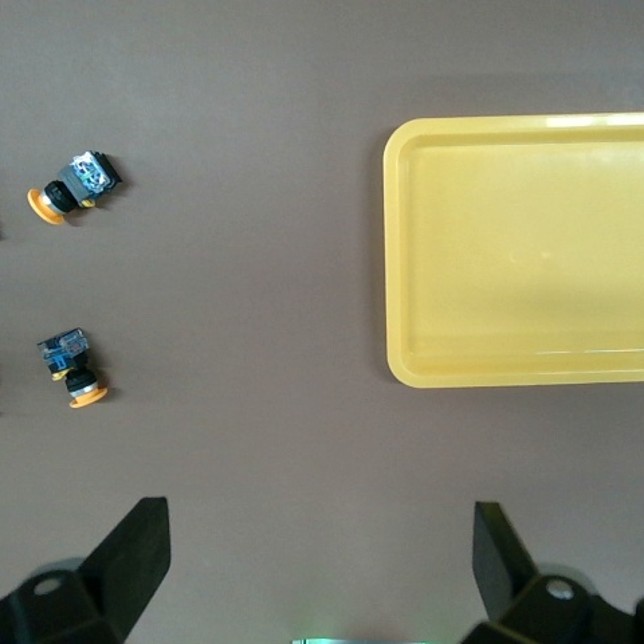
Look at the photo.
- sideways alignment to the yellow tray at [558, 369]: Right: 22 cm.
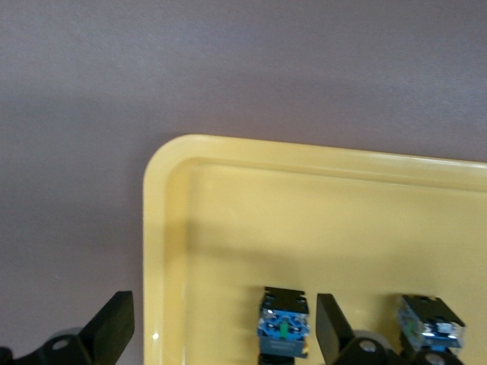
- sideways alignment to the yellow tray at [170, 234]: Left: 4 cm.
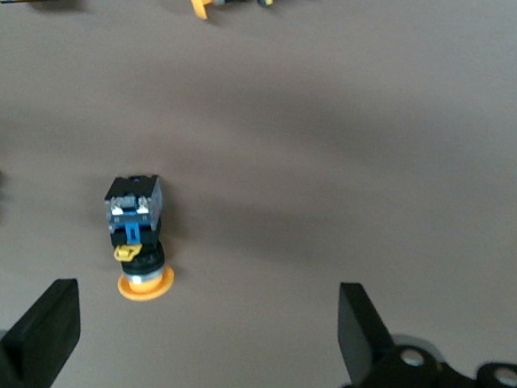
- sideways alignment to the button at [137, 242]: Left: 5 cm.
